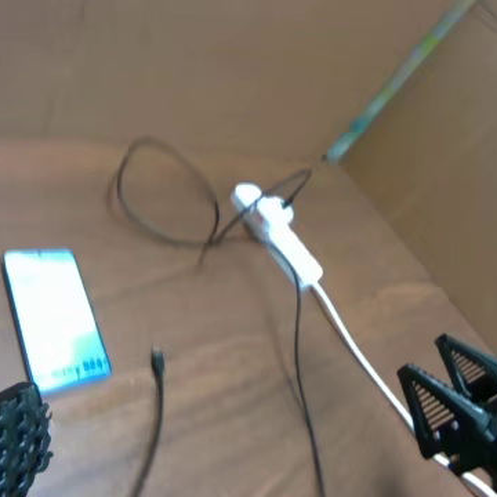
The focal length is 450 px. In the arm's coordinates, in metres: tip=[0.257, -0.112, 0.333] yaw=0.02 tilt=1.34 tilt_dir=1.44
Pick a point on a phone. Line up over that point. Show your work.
Phone: pixel (57, 320)
Going straight down, the gripper lands: below the image
Gap right in the image: about -0.033 m
Gap up in the image: about 0.239 m
Image right, in the arm's axes = (cos(yaw), sin(yaw)) = (cos(0.02), sin(0.02)) = (1.000, 0.020)
Image up, in the arm's axes = (-sin(yaw), cos(yaw)) = (-0.020, 1.000)
Move = gap right * image right + gap up * image up = -0.033 * (1.000, 0.020) + 0.239 * (-0.020, 1.000) = (-0.038, 0.238) m
Target = tip + move = (0.257, -0.112) + (-0.038, 0.238) = (0.219, 0.126) m
Distance to move = sqrt((-0.038)^2 + 0.238^2) = 0.241 m
Lined up before moving (within 0.02 m)? 0.241 >= 0.02, so no
